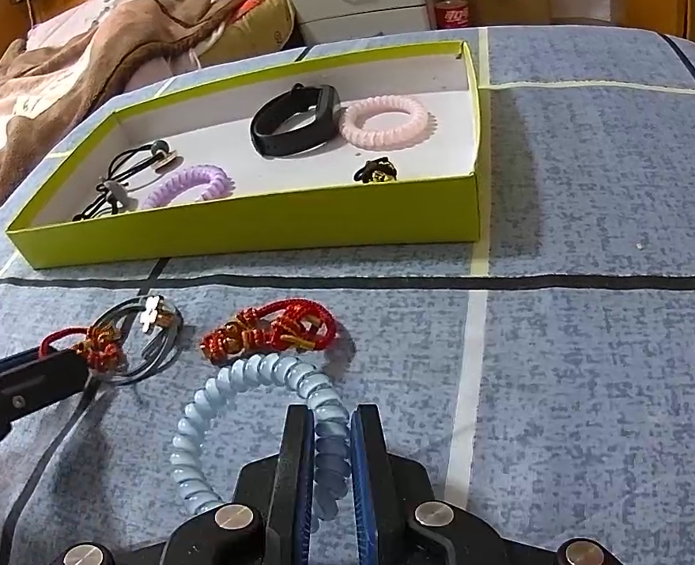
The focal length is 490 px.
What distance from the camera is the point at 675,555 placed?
0.310 ft

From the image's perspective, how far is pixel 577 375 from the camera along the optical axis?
142 millimetres

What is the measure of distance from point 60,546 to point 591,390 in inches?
7.43

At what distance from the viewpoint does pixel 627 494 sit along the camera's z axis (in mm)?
112

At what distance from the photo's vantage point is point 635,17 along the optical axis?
1.033 m

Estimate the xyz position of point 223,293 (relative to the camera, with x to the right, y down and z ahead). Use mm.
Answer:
(-53, 4, 206)

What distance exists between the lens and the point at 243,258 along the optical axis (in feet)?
0.722

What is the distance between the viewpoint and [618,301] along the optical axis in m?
0.155

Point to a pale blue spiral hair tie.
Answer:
(244, 393)

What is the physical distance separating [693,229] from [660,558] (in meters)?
0.134

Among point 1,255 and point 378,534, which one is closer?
point 378,534

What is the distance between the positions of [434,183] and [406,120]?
0.365 feet

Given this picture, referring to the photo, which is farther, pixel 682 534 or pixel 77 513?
pixel 77 513

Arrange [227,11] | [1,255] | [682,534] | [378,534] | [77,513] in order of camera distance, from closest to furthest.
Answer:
[378,534]
[682,534]
[77,513]
[1,255]
[227,11]

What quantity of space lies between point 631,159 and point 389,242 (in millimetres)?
131

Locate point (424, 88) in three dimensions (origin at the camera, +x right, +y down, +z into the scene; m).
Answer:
(0.050, -0.124, 0.291)

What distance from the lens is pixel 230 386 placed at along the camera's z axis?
0.448 ft

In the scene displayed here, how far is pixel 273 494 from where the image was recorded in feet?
0.267
